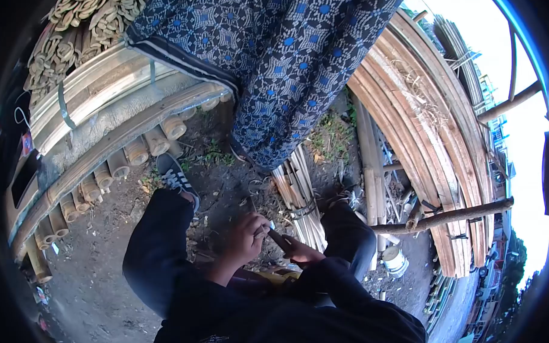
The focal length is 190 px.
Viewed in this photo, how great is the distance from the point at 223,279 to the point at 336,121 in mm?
1036

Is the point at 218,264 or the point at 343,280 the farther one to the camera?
the point at 343,280

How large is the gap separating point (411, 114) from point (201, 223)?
0.96 metres

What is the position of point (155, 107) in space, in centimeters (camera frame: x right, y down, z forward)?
(-25.1, -13.5, 31.6)

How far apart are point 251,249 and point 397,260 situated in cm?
150.8

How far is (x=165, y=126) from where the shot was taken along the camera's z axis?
31.8cm

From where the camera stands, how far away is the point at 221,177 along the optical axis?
31.36 inches

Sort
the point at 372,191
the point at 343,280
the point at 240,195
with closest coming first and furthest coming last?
1. the point at 343,280
2. the point at 240,195
3. the point at 372,191

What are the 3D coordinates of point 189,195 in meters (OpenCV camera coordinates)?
(-0.319, 0.091, 0.646)

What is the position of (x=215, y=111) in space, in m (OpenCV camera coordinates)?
(-0.232, -0.236, 0.683)

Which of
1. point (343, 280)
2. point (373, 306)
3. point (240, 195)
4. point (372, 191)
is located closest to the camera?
point (373, 306)

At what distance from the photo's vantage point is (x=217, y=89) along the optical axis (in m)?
0.39

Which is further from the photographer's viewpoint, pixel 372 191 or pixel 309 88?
pixel 372 191

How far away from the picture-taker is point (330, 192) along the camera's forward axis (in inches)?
40.44

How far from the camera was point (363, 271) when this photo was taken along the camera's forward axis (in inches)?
18.55

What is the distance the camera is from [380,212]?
3.692 feet

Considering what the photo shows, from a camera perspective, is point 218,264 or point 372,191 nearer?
point 218,264

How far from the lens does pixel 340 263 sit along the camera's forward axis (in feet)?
1.53

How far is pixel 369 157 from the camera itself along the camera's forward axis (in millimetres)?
1145

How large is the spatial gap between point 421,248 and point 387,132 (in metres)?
1.98

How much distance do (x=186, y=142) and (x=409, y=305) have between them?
2.81 metres

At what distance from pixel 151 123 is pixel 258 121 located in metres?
0.25

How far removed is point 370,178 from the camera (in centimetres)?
110.4
